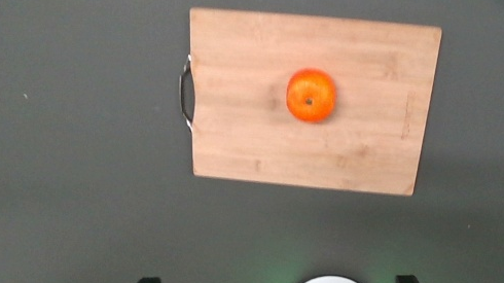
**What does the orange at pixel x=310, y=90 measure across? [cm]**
5.9 centimeters

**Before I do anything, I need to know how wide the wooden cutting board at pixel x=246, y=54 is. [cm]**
32.4 centimeters

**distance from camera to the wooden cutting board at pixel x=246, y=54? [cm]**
53.7 centimeters

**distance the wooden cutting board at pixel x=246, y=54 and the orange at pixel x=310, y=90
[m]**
0.111 meters

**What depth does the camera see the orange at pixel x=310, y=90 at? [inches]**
19.4 inches

